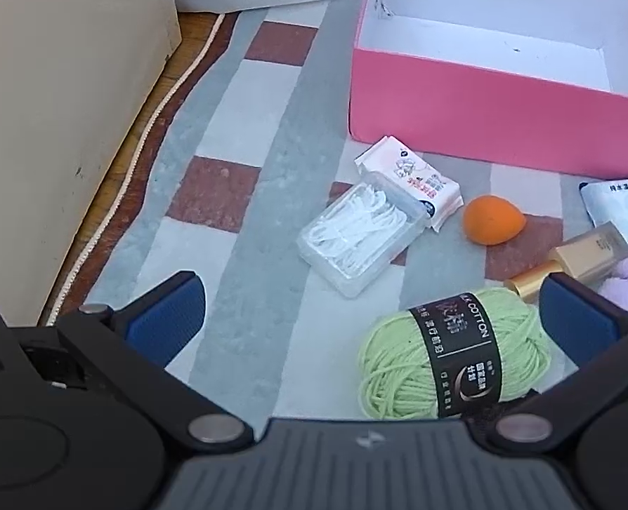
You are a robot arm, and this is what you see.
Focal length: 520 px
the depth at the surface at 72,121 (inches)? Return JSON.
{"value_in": 15.0}
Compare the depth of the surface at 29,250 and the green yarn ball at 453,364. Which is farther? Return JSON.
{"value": "surface at 29,250"}
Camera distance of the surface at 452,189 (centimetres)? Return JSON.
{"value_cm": 41.4}
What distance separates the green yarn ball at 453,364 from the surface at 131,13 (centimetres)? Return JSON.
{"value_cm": 39.8}
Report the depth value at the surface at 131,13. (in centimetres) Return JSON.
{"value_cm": 42.5}
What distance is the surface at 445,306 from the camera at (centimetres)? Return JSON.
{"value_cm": 33.0}
